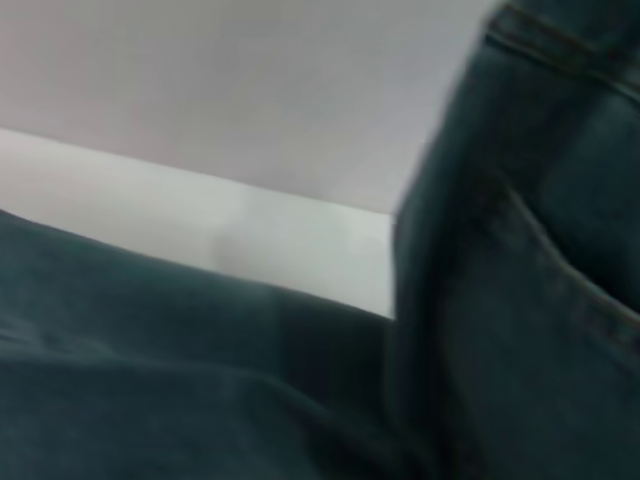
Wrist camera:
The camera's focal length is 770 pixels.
The 3D distance between the grey wall located at (213, 55) and the spot at (356, 224) comes to 13.8 centimetres.
When the spot at (4, 183) and the spot at (217, 134) are compared by distance to the camera, the closer is the spot at (4, 183).
In this image, the depth of the spot at (255, 279) is roughly 35.0 centimetres.
The distance between the camera and the grey wall located at (213, 55) comes out to 33.4 centimetres.
From the viewpoint, the spot at (356, 224) is farther than the spot at (117, 130) by approximately 8.2 centimetres.
The spot at (205, 64) sits 33.6 centimetres from the camera.
The depth of the spot at (293, 17) is 33.1 centimetres.
